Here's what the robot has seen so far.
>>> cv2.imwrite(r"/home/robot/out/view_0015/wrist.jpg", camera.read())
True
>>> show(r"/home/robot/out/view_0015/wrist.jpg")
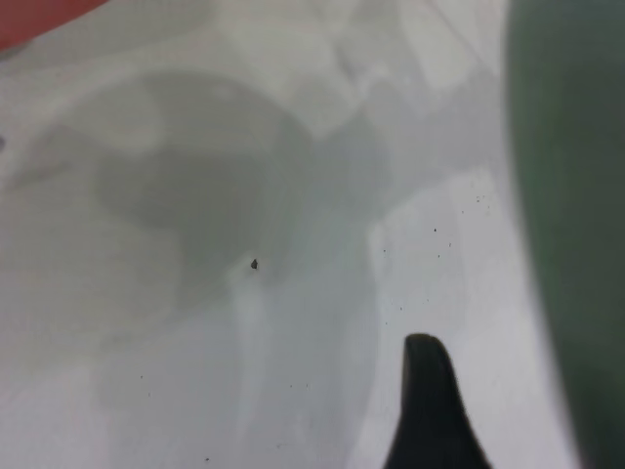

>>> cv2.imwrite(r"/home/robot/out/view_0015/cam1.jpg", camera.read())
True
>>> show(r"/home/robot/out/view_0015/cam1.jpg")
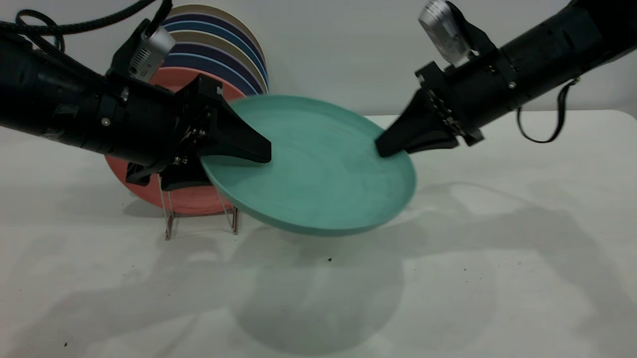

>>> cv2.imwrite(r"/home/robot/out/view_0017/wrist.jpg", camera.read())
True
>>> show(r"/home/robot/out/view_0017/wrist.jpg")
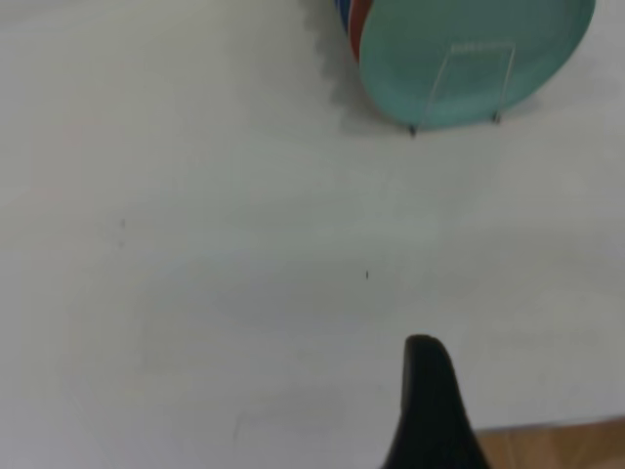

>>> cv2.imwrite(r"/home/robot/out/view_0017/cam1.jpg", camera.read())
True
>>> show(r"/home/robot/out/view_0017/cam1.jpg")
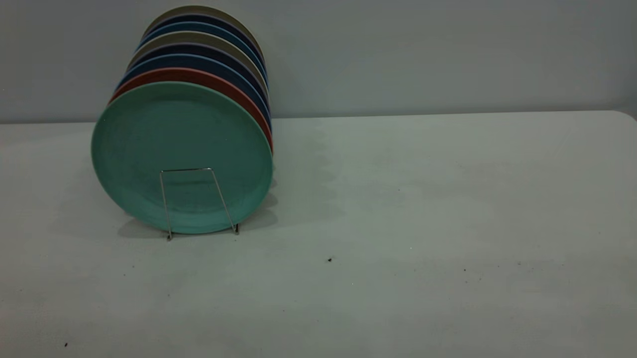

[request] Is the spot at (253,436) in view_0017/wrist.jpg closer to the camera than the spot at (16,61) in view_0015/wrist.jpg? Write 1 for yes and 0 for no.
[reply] 0
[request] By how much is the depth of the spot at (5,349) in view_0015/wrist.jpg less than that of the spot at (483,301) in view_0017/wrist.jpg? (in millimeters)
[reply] 290
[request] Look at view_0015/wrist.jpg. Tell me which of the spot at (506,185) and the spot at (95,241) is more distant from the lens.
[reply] spot at (506,185)
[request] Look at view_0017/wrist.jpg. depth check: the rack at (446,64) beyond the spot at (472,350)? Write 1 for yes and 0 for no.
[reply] 1
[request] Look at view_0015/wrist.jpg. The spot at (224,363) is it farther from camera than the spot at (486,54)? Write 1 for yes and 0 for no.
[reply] 0
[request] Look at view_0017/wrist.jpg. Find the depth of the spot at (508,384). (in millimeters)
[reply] 456
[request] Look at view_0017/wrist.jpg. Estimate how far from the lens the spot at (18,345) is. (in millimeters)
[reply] 470
